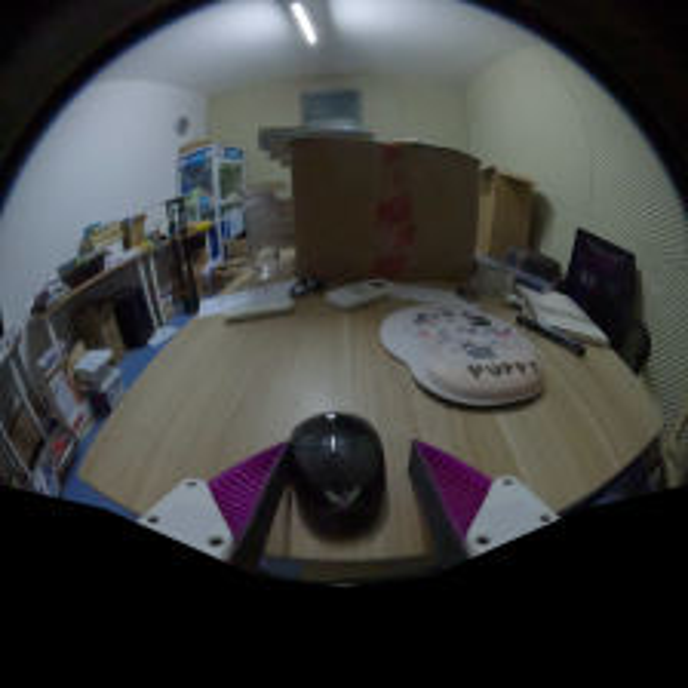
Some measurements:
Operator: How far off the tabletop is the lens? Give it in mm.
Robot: about 180 millimetres
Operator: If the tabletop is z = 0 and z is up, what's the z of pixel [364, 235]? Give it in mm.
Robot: about 104 millimetres
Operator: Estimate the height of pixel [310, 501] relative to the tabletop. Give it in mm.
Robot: about 22 millimetres
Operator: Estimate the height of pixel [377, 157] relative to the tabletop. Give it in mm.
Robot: about 272 millimetres
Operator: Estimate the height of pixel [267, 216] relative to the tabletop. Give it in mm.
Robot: about 150 millimetres
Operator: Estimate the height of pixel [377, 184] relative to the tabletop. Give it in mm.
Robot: about 213 millimetres
